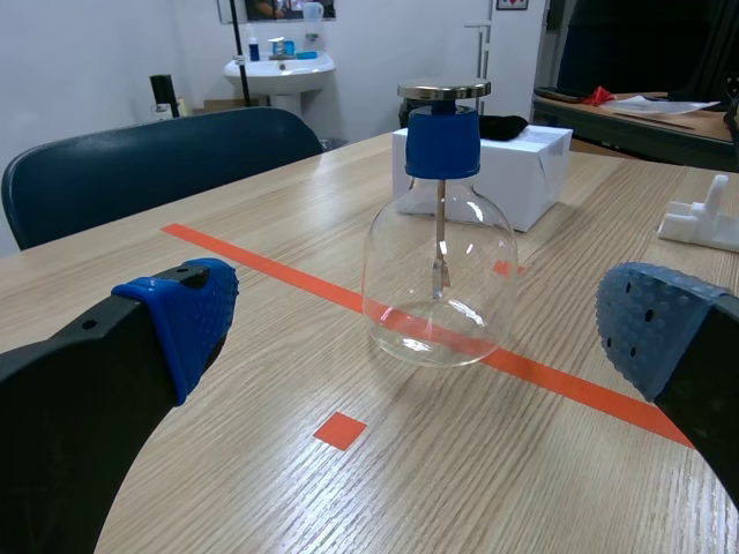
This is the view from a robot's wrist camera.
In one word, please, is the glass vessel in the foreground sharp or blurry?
Sharp
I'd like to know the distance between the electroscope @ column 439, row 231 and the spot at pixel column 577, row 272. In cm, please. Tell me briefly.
Approximately 20.0 centimeters.
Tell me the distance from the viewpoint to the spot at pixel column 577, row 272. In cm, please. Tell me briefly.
The spot at pixel column 577, row 272 sits about 37.4 centimeters away.
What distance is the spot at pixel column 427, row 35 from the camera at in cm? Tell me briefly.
I'd estimate 246.9 centimeters.
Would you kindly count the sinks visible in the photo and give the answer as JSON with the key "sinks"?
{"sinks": 1}
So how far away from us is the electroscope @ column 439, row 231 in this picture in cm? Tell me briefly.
Its depth is about 22.8 centimeters.
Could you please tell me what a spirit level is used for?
Checking whether a surface is level
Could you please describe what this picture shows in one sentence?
A two-fingered gripper with blue fingertip covers reaches towards a clear glass vessel with a blue stopper and a metal disc on top, standing on a wooden table marked with red tape.
